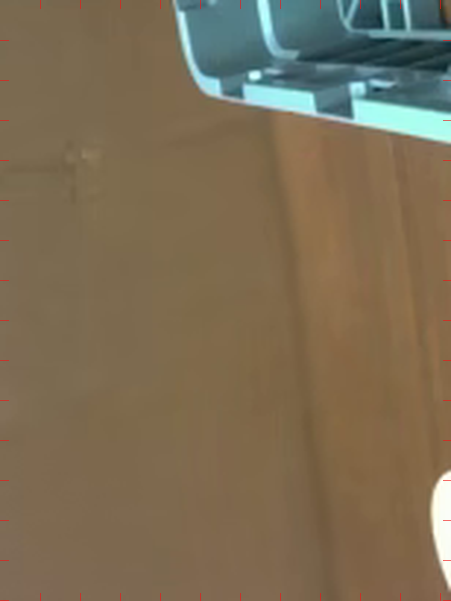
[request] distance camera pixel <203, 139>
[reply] 63.0 centimeters
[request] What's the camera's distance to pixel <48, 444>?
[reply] 65.9 centimeters
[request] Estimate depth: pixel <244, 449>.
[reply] 72.2 centimeters
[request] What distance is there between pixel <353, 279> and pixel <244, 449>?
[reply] 18.0 centimeters
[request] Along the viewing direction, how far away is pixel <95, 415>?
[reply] 66.6 centimeters
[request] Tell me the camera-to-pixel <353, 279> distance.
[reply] 60.0 centimeters
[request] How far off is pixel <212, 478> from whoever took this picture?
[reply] 72.0 centimeters
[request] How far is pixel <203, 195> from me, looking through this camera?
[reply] 64.3 centimeters
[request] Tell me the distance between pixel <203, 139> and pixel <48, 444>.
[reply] 21.9 centimeters
